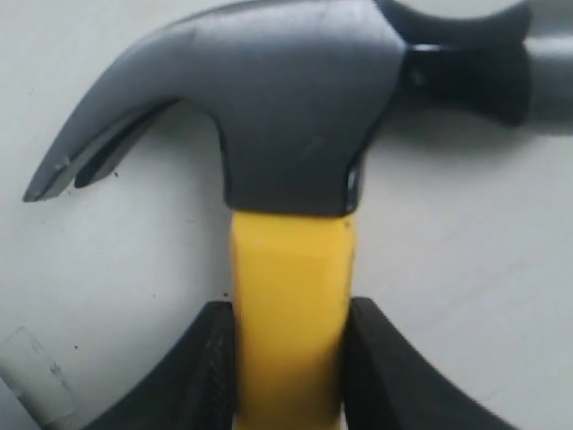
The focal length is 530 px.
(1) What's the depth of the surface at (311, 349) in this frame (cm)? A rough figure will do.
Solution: 10 cm
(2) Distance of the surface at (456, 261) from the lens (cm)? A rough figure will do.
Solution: 12 cm
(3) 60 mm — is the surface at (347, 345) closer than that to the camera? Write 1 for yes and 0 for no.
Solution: 0
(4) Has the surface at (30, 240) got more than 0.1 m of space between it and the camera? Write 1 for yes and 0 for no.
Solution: 1
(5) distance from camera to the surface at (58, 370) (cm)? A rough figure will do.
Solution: 16 cm
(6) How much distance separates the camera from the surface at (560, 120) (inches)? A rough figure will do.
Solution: 3 in
